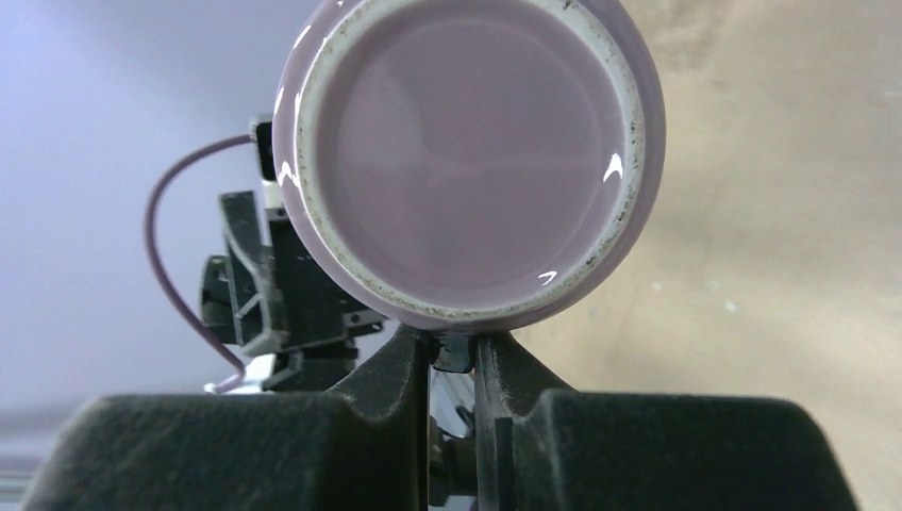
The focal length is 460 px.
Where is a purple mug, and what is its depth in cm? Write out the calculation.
Location: (468, 119)
Opposite edges: (277, 166), (662, 166)
Apparent size = 662 - 277 = 385 px
Physical size ≈ 8.0 cm
Depth = focal length × physical size / apparent size = 460 × 8.0 / 385 = 9.6 cm
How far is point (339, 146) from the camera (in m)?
0.097
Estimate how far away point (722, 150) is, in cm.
33.7
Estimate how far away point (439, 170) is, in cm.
9.7
